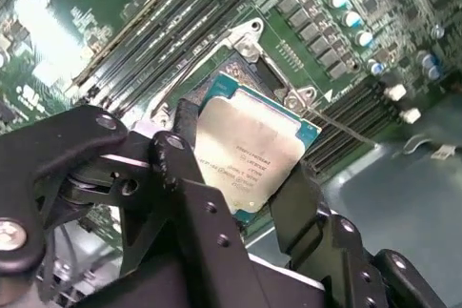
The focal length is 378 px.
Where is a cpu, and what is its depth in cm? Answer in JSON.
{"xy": [250, 153], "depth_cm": 14.3}
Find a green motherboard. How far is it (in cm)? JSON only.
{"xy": [197, 0], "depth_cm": 21.9}
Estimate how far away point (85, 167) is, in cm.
9.9
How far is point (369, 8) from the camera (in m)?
0.225
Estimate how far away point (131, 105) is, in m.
0.247
